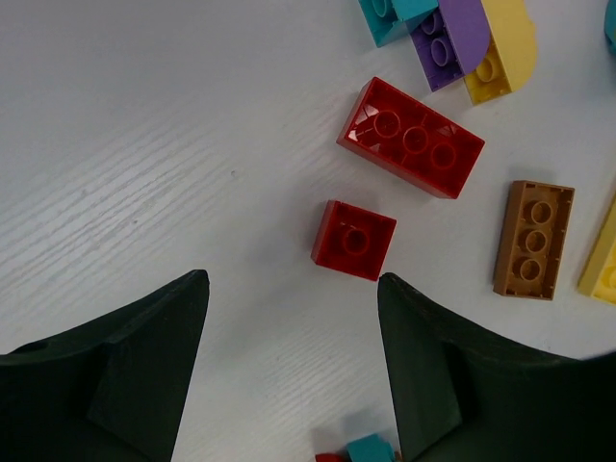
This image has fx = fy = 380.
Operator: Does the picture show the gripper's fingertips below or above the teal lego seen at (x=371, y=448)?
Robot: Above.
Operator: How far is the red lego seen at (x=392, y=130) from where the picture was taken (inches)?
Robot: 6.9in.
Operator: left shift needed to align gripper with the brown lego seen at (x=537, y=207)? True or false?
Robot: False.
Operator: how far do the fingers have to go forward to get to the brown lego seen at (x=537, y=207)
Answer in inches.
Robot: 2.4in.
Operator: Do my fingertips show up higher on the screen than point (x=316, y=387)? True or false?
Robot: True.
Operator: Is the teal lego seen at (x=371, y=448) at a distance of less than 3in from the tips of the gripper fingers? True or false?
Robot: False.
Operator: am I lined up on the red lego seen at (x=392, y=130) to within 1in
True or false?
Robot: False.
